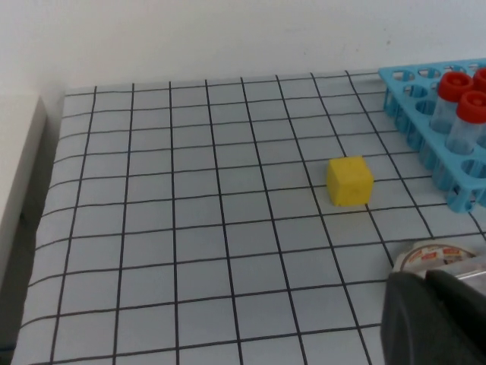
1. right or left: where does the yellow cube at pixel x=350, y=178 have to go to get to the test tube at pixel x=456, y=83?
Right
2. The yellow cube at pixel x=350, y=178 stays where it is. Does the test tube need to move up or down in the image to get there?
Down
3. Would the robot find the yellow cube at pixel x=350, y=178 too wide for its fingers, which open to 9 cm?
No
